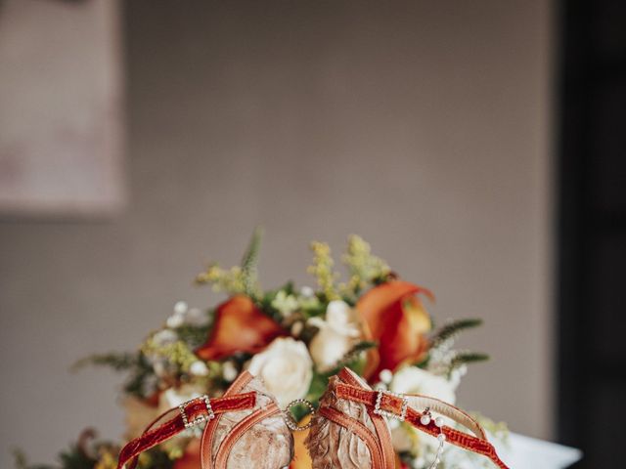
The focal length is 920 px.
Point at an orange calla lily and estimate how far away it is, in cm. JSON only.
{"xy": [395, 322], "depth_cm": 79.6}
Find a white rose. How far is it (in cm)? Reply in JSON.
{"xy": [334, 334], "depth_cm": 78.8}
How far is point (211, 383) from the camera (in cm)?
81.5
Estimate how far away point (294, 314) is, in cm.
83.1
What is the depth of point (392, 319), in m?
0.80
